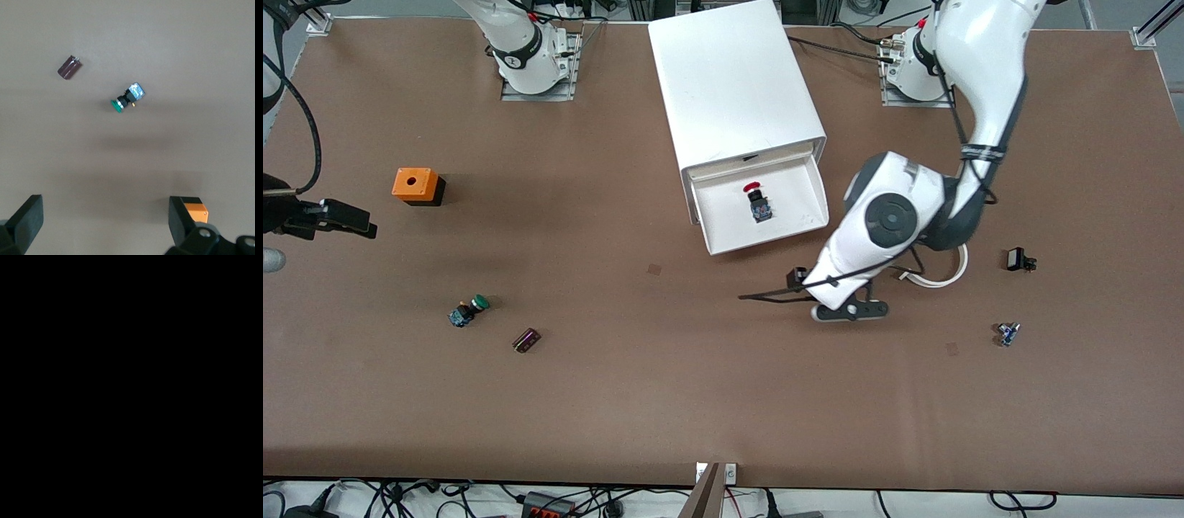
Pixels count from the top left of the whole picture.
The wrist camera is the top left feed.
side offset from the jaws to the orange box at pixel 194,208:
195 millimetres right
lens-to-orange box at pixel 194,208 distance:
535 millimetres
